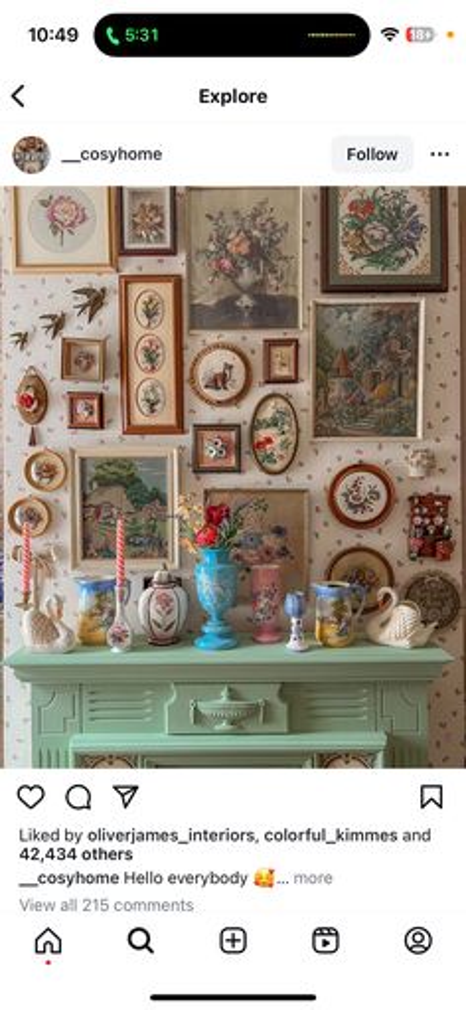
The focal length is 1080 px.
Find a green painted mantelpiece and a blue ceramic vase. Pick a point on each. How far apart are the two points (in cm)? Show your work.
Green painted mantelpiece: pixel (232, 704), depth ≈ 293.2 cm
Blue ceramic vase: pixel (216, 597), depth ≈ 306.2 cm
Difference in the image plane ≈ 28.2 cm
Depth difference = 306.2 - 293.2 = 13.0 cm
Straight-line distance = √(difference in the image plane² + depth difference²) = √(28.2² + 13.0²) = 31.1 cm
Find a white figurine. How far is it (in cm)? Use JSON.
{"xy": [397, 623], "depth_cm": 307.1}
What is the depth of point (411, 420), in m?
3.26
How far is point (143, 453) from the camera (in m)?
3.27
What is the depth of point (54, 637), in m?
3.04
